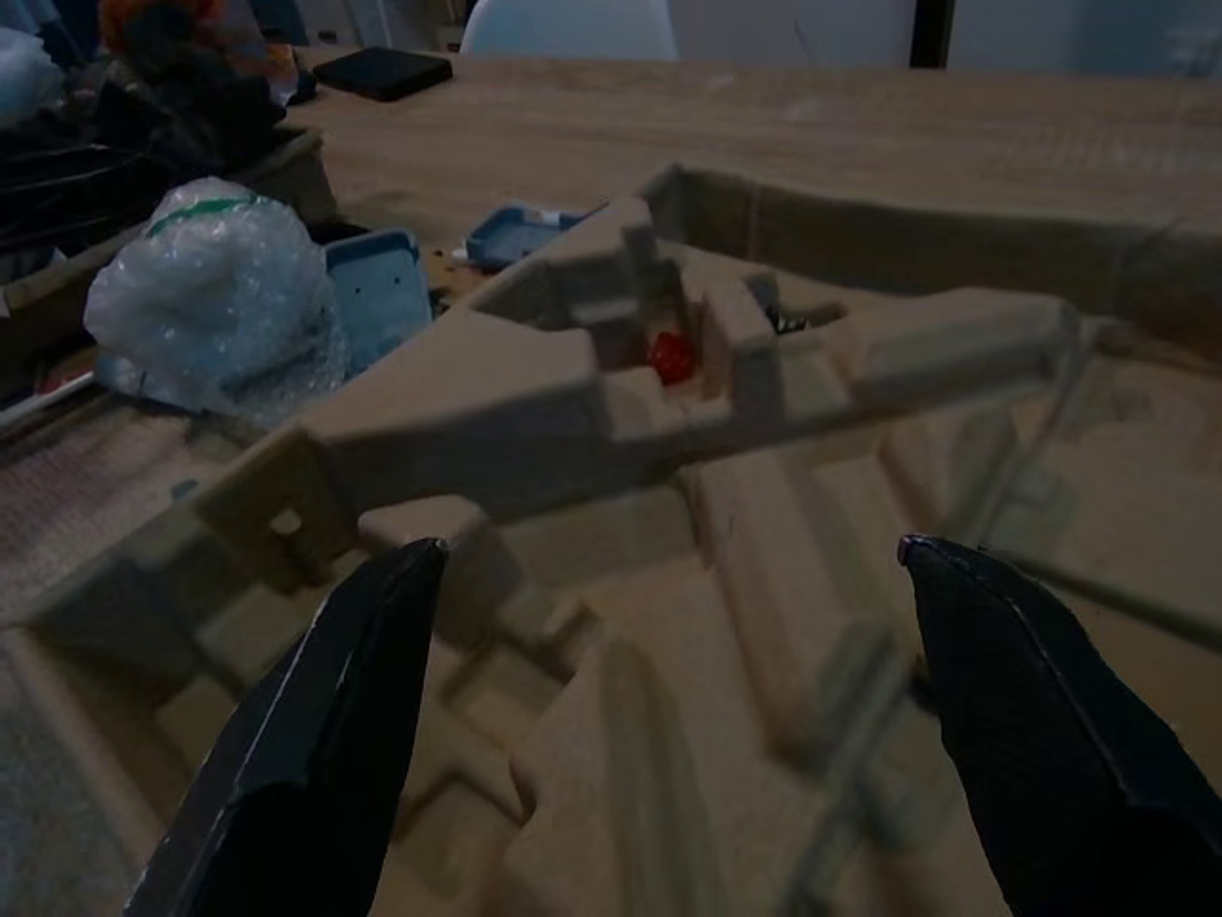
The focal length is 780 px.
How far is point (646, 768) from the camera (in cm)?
14.5
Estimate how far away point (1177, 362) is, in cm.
23.6
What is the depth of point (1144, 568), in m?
0.175
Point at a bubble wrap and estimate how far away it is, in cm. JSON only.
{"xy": [218, 300], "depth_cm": 29.0}
